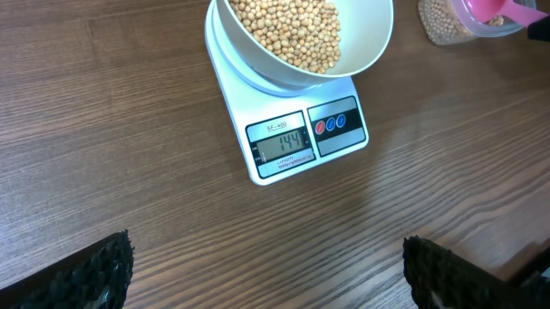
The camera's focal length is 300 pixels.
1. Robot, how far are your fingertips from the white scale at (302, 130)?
8.7 in.
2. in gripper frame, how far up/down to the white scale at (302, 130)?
Down by 1.9 in.
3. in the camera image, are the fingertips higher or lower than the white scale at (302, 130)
Lower.
